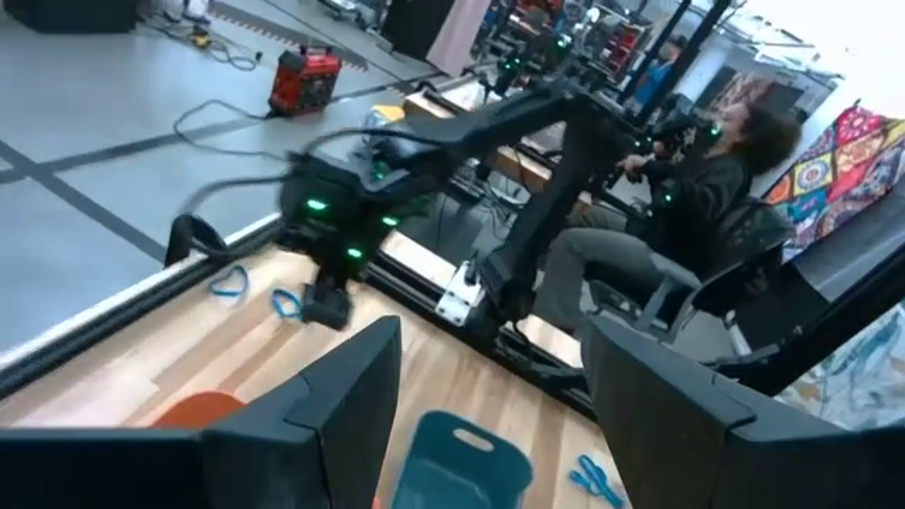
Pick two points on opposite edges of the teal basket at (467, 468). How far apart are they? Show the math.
Physical size ~ 14.1 cm
Opposite edges: (406, 460), (528, 460)
Size in the image = 528 - 406 = 122 px
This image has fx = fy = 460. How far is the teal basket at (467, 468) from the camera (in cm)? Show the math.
Distance = focal length * physical size / size in the image = 460 * 14.1 / 122 = 53.2 cm
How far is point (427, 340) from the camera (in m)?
0.717
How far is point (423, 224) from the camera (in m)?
2.629
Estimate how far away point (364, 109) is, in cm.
397.9
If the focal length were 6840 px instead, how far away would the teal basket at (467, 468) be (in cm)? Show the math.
Distance = focal length * physical size / size in the image = 6840 * 14.1 / 122 = 790.5 cm
